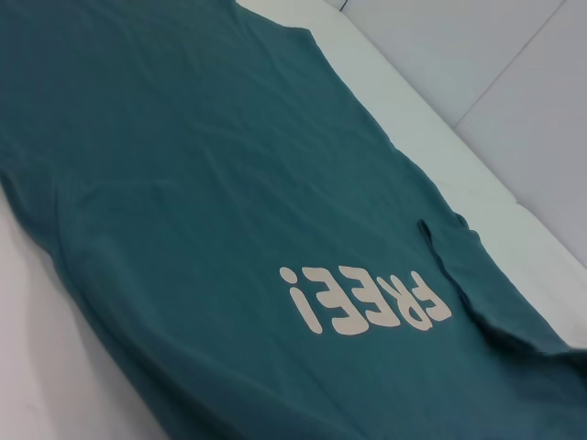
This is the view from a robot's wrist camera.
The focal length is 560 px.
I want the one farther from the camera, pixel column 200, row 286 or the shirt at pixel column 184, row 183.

the shirt at pixel column 184, row 183

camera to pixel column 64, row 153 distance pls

approximately 31.0 centimeters

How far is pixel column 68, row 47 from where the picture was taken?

approximately 39.9 centimeters

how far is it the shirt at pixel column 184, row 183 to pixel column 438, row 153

approximately 55.1 centimeters

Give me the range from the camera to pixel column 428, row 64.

approximately 104.8 centimeters

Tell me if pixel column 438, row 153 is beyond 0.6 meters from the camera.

yes

